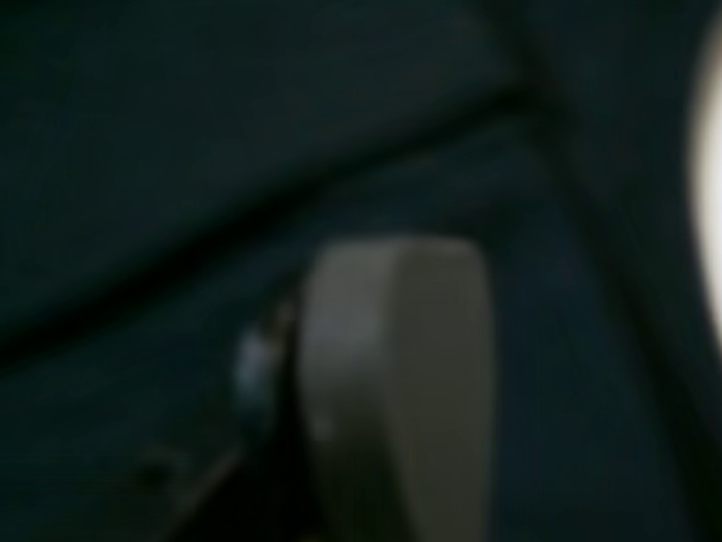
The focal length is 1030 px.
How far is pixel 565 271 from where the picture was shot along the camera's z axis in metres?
0.205

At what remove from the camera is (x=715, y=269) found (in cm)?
19.8

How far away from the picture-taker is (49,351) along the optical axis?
222mm

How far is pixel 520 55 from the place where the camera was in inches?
9.08

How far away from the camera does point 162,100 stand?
244mm

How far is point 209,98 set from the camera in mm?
242

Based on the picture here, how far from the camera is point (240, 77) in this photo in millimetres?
242

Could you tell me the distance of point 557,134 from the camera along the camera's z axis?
0.721ft
